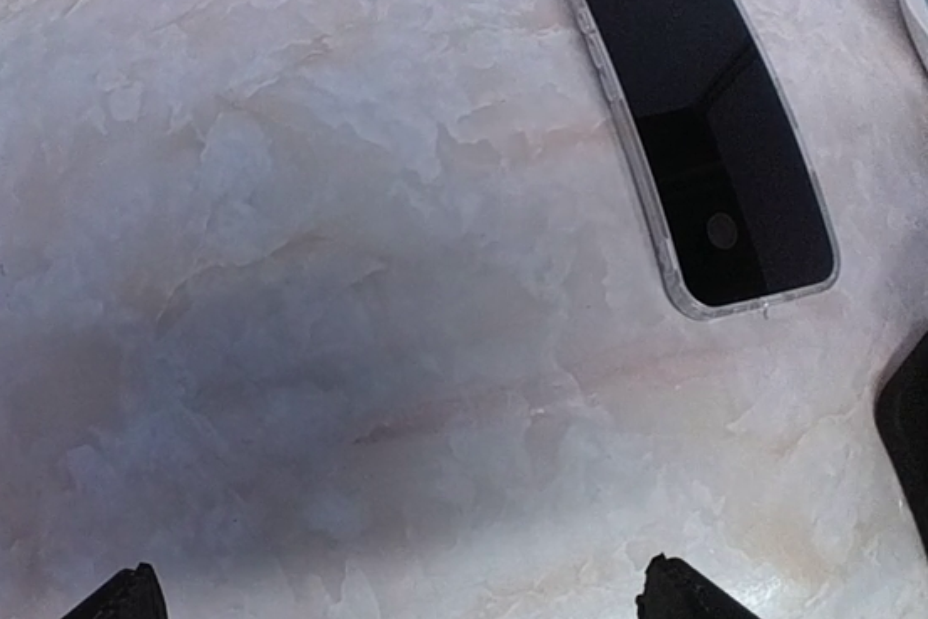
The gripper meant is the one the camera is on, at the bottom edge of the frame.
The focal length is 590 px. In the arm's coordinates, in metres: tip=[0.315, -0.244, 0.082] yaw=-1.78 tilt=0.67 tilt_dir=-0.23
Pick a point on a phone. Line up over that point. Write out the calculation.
Phone: pixel (744, 239)
Going straight down, the gripper lands at: (394, 536)
Gap right in the image: about 0.121 m
Gap up in the image: about 0.089 m
Image right, in the arm's axes = (cos(yaw), sin(yaw)) = (cos(-1.78), sin(-1.78)) = (-0.208, -0.978)
Image up, in the arm's axes = (-sin(yaw), cos(yaw)) = (0.978, -0.208)
Move = gap right * image right + gap up * image up = 0.121 * (-0.208, -0.978) + 0.089 * (0.978, -0.208) = (0.062, -0.137) m
New position = tip + move = (0.315, -0.244) + (0.062, -0.137) = (0.377, -0.381) m
Length of the move = sqrt(0.062^2 + (-0.137)^2) = 0.150 m
Already lined up (within 0.02 m)? 0.150 >= 0.02, so no
